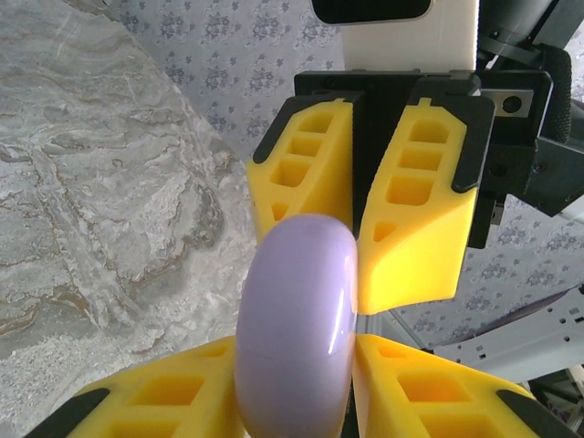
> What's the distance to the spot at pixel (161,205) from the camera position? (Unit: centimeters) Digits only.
44.0
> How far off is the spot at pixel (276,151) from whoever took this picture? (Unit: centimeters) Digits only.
11.3
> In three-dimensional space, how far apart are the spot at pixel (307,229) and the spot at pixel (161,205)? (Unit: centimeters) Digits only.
40.2
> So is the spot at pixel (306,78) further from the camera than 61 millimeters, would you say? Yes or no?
yes
